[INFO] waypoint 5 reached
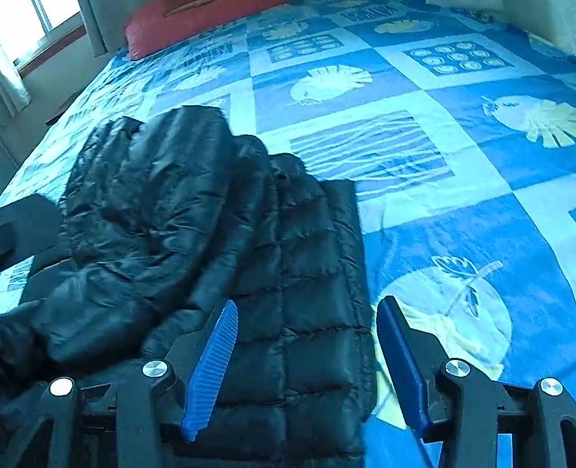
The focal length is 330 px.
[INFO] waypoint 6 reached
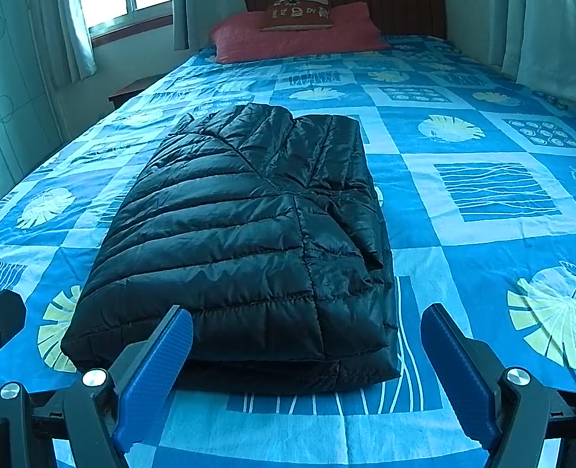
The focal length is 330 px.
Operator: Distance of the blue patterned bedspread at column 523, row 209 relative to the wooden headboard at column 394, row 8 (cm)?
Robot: 167.0
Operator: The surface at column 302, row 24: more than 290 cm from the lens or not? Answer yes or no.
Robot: No
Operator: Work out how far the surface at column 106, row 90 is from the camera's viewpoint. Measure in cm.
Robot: 193.3
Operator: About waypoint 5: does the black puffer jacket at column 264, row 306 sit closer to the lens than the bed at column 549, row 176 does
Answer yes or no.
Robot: Yes
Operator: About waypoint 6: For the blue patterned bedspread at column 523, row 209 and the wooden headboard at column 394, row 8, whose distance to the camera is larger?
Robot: wooden headboard
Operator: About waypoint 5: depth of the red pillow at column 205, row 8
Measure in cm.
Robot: 115.2
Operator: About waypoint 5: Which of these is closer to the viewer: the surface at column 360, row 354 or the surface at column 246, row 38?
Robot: surface at column 360, row 354
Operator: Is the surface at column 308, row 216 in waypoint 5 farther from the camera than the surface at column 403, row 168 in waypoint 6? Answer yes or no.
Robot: No
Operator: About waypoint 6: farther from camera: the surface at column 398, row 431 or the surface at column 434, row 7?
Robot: surface at column 434, row 7
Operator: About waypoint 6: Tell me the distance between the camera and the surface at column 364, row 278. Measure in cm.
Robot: 18.4
